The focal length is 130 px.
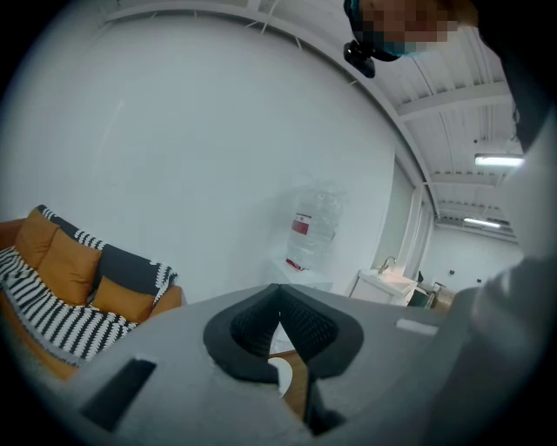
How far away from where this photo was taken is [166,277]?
0.577 meters

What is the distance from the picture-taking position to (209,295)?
2.428 ft

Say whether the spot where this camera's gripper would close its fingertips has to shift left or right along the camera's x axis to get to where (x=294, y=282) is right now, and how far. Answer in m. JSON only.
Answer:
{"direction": "right", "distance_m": 0.067}

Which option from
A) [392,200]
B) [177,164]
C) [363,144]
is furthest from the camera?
[392,200]

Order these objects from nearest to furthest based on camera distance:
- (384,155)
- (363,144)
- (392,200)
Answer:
(363,144) < (384,155) < (392,200)

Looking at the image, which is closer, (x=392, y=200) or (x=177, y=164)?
(x=177, y=164)

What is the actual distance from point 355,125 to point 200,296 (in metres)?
1.911

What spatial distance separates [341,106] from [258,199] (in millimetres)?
1158

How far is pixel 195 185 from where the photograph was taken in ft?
2.072

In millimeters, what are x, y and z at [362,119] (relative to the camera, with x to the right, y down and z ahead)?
(866, -1054, 1027)

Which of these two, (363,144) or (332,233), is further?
(363,144)

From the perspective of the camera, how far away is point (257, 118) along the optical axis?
68.9cm

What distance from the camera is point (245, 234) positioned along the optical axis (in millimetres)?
771

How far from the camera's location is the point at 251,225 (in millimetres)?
774

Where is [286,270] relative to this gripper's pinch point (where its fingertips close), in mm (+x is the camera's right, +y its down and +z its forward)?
(35, 218, 586)

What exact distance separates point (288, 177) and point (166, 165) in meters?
0.719

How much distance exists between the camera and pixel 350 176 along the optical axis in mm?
1024

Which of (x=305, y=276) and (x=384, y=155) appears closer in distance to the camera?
(x=305, y=276)

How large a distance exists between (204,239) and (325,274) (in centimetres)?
98.6

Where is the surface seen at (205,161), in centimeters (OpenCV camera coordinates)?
(-40.0, -32.7, 63.1)

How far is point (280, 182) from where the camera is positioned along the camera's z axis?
802 millimetres

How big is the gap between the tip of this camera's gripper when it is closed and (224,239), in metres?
0.702

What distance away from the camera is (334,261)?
1.085 m

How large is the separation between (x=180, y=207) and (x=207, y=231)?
19.9 cm

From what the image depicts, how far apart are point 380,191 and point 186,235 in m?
1.826

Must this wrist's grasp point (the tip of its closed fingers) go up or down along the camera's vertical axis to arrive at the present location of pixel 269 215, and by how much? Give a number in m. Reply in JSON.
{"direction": "up", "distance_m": 0.088}

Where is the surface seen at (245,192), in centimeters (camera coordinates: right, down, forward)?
(-19.1, -16.8, 73.6)
